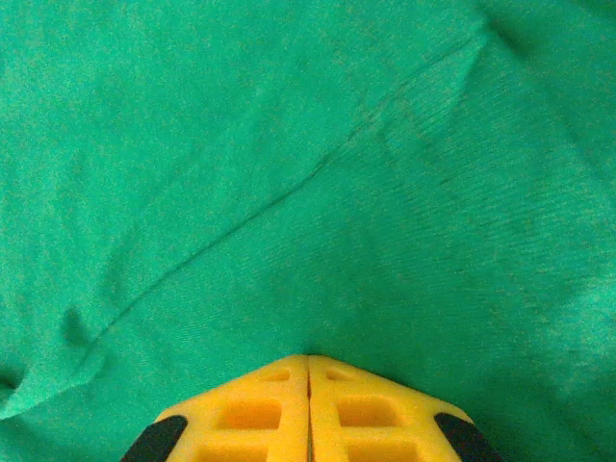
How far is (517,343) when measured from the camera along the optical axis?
0.215 ft

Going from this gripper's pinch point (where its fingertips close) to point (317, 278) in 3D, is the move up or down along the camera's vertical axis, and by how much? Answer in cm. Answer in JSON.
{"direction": "up", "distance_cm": 2.5}

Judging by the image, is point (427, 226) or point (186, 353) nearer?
point (427, 226)

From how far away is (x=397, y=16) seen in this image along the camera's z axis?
64 millimetres

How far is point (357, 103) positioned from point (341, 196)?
0.018m

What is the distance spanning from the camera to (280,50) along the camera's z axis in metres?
0.077

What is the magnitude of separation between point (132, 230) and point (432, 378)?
0.093 metres

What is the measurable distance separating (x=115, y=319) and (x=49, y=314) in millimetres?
52

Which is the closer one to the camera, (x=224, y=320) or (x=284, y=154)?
(x=284, y=154)

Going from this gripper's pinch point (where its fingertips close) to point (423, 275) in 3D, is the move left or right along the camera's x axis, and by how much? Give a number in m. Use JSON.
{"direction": "right", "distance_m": 0.021}

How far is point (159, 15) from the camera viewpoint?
0.092 meters

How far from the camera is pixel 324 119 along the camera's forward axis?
7.5 centimetres

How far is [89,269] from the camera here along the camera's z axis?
5.26 inches

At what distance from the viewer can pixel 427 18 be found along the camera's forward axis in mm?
62

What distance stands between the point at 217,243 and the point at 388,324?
0.156 feet

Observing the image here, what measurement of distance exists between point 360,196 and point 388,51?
26 mm

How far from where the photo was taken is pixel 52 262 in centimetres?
15.0

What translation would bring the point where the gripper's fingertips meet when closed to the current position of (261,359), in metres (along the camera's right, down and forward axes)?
(-0.013, -0.002, 0.007)

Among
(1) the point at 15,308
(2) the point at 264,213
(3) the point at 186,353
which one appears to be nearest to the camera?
(2) the point at 264,213

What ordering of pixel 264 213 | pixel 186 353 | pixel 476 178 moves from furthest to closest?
pixel 186 353, pixel 264 213, pixel 476 178

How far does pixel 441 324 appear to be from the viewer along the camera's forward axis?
72mm

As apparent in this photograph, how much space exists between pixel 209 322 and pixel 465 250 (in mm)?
71

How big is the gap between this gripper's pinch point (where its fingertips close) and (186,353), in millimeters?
43

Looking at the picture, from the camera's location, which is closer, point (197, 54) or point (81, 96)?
point (197, 54)

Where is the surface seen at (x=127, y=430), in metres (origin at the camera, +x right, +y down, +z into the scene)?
(-0.068, 0.077, 0.145)

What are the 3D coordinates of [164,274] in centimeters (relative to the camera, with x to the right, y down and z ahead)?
(-4.1, 1.2, 11.0)

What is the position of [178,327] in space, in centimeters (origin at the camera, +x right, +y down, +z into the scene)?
(-3.7, 2.9, 11.3)
